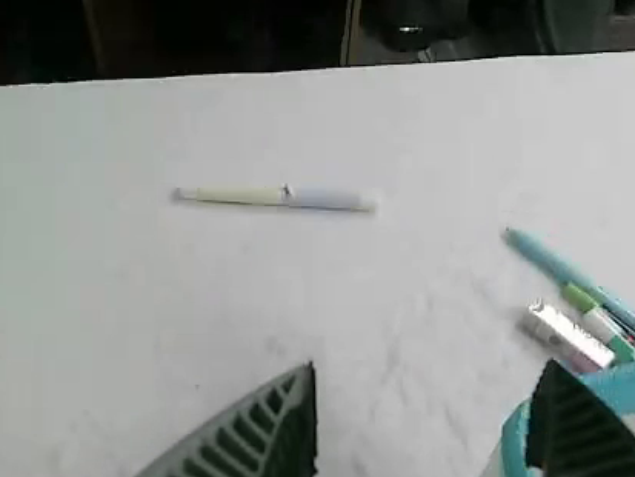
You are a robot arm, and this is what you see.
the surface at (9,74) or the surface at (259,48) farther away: surface at (9,74)
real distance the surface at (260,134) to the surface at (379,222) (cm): 11.4
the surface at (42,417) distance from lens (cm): 37.4
